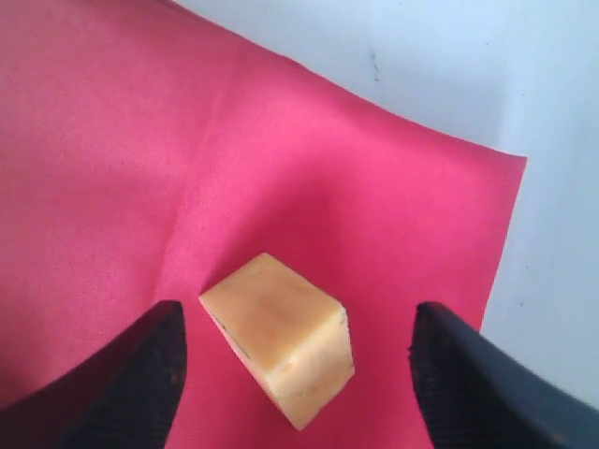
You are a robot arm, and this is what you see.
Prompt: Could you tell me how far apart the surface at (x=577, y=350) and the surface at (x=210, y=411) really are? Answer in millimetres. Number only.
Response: 217

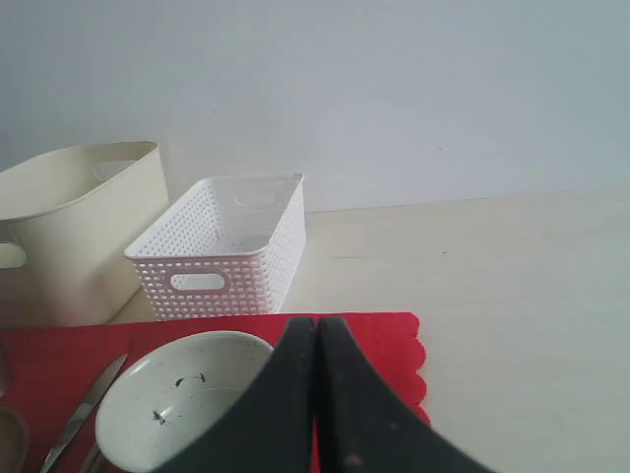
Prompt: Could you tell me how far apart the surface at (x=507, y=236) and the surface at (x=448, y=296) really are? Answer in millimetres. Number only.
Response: 150

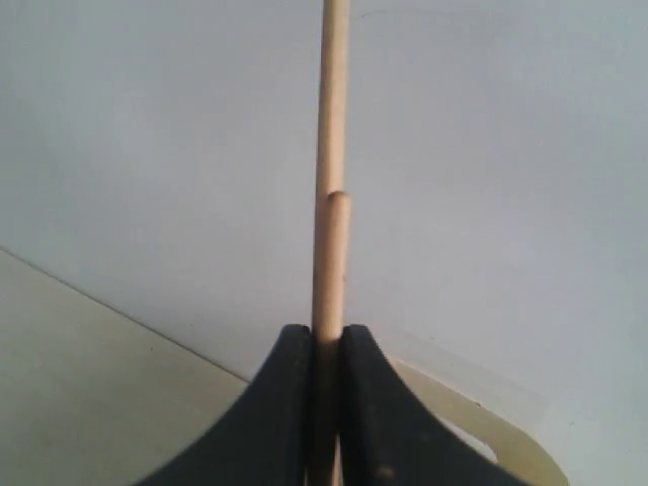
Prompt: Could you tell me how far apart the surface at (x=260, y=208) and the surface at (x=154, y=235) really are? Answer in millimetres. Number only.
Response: 143

